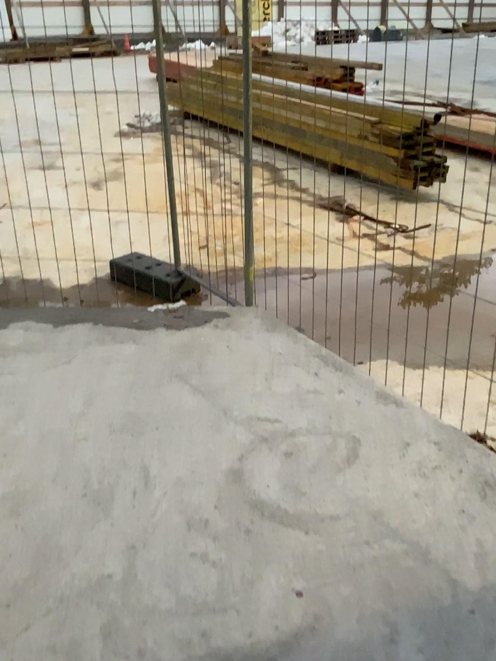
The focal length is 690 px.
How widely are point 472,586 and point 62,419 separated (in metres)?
1.67

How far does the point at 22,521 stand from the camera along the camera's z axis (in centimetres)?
219

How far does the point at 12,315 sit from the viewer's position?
12.7 feet

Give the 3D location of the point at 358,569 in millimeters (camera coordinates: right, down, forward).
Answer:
(304, 656, 1894)

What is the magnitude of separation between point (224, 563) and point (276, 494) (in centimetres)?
34

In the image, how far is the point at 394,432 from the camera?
8.32 feet

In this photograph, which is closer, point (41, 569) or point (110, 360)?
point (41, 569)

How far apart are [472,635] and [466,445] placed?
2.78 feet

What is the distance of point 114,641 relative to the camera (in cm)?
173

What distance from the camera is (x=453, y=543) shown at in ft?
6.45

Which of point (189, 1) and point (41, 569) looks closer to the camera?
point (41, 569)

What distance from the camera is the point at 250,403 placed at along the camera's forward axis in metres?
2.81

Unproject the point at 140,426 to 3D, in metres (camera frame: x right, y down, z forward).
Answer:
(-0.42, 0.37, 2.69)

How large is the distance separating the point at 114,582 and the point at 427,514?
938 millimetres

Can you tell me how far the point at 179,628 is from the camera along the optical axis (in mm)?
1751

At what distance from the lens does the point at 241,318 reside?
3645mm

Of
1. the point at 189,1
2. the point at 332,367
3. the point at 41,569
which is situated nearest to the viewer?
the point at 41,569

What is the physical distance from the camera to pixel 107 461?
8.10ft

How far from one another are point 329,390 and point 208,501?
0.85m

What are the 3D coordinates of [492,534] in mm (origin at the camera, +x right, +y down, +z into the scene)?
(710, 590, 1994)

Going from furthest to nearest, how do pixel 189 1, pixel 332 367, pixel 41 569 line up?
pixel 189 1 → pixel 332 367 → pixel 41 569

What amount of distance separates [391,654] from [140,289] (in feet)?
8.62
